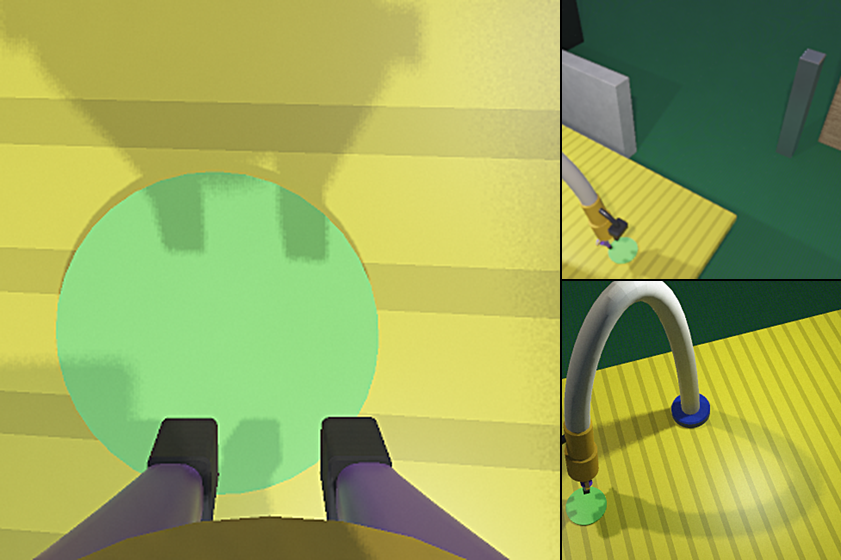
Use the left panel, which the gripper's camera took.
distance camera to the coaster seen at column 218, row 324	15.7 cm.
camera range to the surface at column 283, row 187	15.7 cm.
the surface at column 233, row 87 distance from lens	15.5 cm.
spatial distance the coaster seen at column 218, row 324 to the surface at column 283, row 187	3.9 cm.
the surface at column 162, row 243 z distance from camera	15.6 cm.
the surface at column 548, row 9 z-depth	14.9 cm.
